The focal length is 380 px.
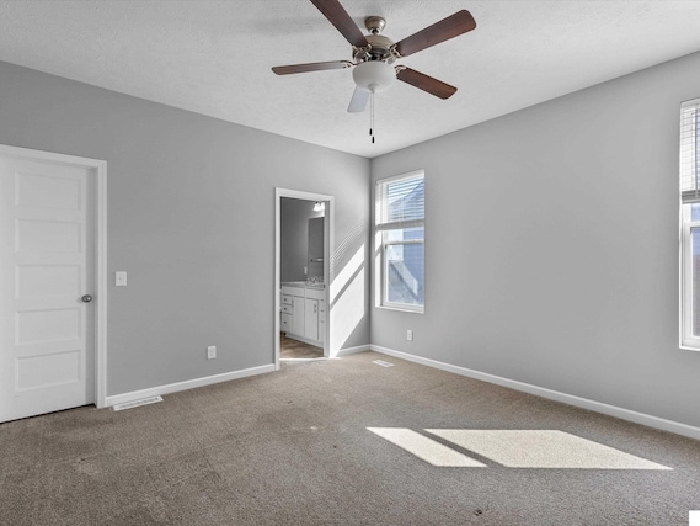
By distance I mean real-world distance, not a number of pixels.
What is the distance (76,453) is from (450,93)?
3.43 meters

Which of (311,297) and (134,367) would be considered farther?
(311,297)

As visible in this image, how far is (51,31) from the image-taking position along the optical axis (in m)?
2.50

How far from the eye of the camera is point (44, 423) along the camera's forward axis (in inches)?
116

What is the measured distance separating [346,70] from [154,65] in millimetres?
1463

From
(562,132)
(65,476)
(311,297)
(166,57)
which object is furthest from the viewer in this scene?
(311,297)

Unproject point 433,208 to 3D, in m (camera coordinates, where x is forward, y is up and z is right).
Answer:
(4.52, 0.65, 1.00)

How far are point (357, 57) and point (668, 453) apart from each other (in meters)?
3.22

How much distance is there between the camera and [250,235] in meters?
4.16

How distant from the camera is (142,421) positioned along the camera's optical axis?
9.77 feet

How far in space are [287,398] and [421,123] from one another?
3078mm

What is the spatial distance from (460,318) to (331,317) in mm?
1662

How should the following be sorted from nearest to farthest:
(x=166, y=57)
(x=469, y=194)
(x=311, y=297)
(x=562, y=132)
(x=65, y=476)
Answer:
(x=65, y=476) < (x=166, y=57) < (x=562, y=132) < (x=469, y=194) < (x=311, y=297)

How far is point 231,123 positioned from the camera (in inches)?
159

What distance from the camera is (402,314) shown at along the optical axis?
4.92m

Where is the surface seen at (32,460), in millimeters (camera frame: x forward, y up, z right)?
(2415, -1240, -1997)

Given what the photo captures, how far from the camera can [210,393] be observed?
11.9 ft

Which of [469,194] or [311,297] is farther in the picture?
[311,297]

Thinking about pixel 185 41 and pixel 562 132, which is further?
pixel 562 132

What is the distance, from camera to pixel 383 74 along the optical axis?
2.17m

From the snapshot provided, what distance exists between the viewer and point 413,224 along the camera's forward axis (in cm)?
478

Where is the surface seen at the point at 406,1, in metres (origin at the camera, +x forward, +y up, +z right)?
(2.17, 1.50, 0.33)

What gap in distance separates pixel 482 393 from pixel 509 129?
2.60 meters
